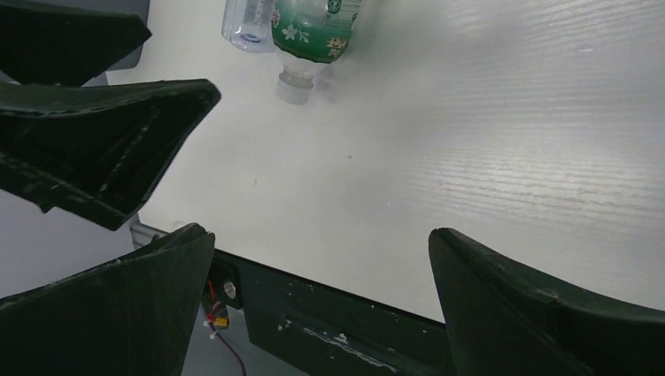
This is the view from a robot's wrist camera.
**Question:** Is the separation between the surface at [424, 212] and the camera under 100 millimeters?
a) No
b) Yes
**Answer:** a)

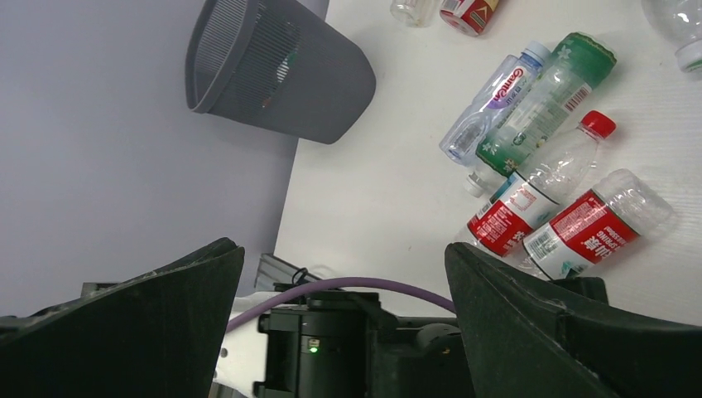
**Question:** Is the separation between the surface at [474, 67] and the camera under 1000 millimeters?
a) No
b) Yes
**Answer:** b)

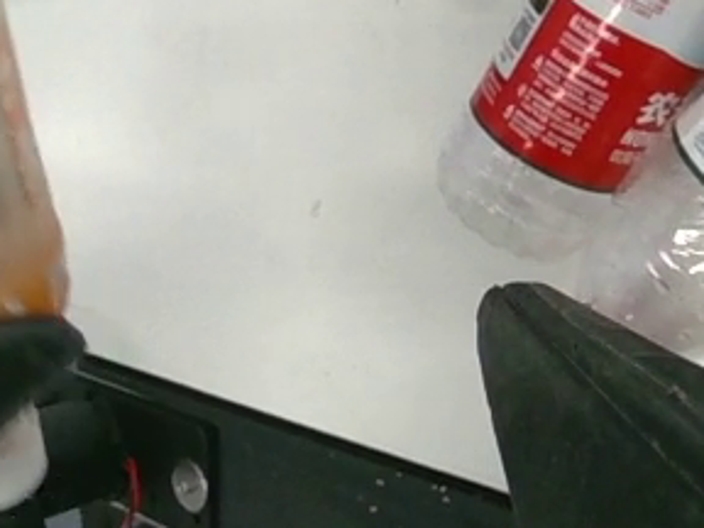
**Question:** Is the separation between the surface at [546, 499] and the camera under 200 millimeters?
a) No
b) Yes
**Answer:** b)

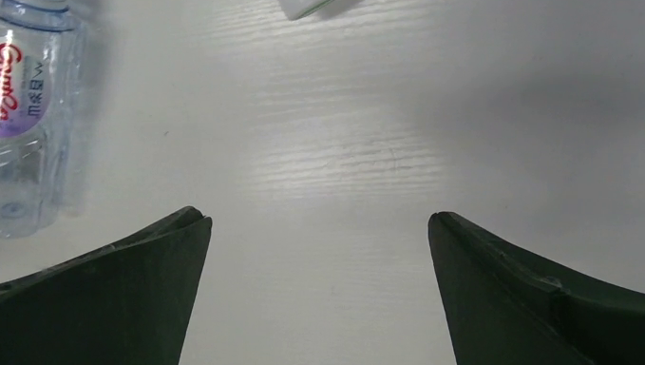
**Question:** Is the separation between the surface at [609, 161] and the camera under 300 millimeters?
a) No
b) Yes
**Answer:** b)

